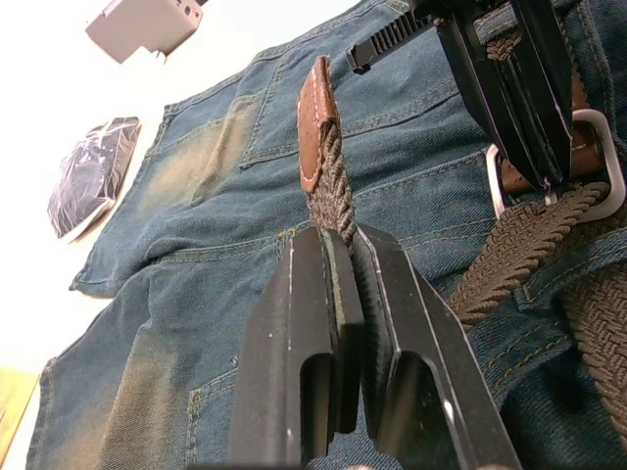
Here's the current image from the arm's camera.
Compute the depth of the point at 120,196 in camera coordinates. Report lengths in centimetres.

51.2

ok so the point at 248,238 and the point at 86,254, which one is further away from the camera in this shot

point at 86,254

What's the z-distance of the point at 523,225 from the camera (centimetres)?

14.4

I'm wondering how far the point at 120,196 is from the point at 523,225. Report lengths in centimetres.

50.2

